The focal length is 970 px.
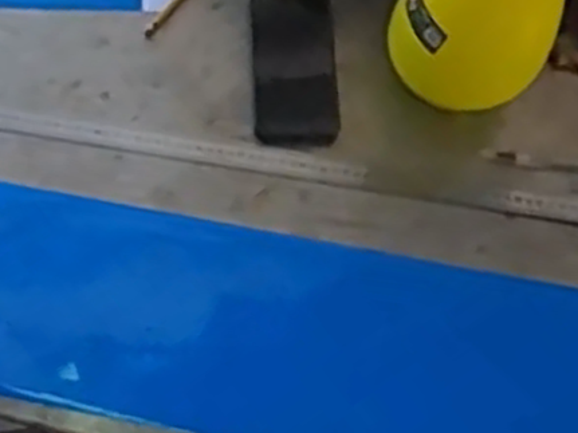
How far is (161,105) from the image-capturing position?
3.086 feet

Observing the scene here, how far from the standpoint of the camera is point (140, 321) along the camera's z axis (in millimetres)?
925

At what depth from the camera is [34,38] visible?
0.94m

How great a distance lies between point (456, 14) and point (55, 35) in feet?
1.25

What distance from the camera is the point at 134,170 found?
904mm

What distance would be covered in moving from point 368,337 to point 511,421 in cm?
14.6

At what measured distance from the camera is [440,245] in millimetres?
919

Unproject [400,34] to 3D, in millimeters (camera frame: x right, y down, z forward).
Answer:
(95, -161, 893)

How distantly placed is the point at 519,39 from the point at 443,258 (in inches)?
7.89

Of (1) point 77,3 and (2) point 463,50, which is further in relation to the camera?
(1) point 77,3

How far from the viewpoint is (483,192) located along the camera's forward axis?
3.111 feet

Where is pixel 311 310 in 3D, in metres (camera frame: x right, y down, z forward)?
(0.020, 0.089, 0.925)

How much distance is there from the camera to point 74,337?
0.92 meters

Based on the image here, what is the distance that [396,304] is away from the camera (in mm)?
920

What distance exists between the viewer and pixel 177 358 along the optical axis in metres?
0.93

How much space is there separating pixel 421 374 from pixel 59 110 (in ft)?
1.39

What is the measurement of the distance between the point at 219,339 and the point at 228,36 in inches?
11.88

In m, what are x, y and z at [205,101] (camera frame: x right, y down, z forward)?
(-0.082, -0.112, 0.944)

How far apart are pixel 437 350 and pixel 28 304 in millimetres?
387
